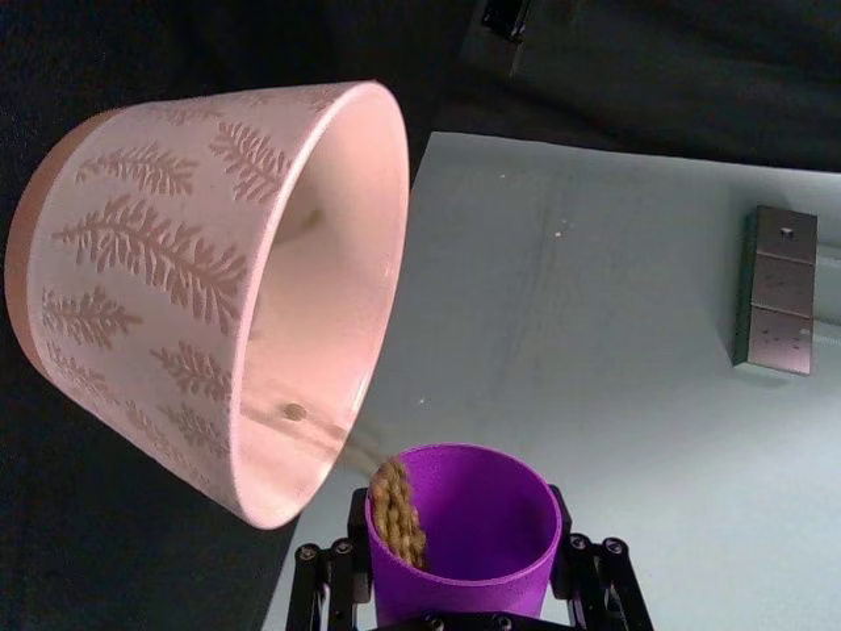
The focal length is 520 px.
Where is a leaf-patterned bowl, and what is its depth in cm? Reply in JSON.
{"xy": [205, 249], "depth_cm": 10.6}
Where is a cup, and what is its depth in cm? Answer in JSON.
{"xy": [489, 513], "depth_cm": 16.0}
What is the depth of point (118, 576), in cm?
22.7
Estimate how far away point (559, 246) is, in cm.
84.7
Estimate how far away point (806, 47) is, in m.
0.716
